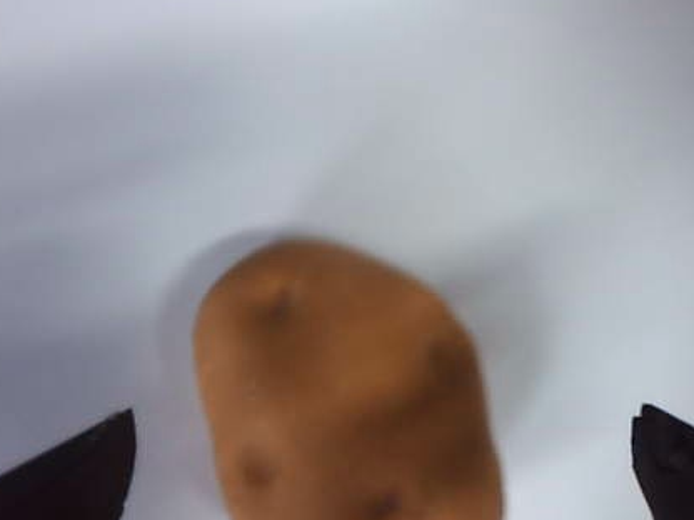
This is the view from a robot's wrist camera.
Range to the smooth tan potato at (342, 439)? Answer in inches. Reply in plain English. The camera sees the smooth tan potato at (342, 439) at a depth of 6.2 in.
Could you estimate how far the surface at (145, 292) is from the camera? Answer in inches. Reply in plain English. The depth of the surface at (145, 292) is 8.6 in.
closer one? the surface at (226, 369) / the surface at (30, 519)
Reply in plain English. Of the two, the surface at (226, 369) and the surface at (30, 519), the one nearest the camera is the surface at (30, 519).
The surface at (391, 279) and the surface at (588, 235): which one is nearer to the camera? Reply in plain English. From the camera's viewpoint, the closer of the surface at (391, 279) and the surface at (588, 235) is the surface at (391, 279).
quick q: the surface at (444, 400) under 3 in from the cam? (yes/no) no
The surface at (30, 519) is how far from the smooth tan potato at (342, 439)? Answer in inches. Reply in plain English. The distance separating the smooth tan potato at (342, 439) and the surface at (30, 519) is roughly 2.9 in.
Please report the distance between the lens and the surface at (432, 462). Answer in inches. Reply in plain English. The surface at (432, 462) sits 6.3 in from the camera.
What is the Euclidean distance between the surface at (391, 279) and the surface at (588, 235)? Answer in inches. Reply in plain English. distance from the surface at (391, 279) to the surface at (588, 235) is roughly 3.3 in
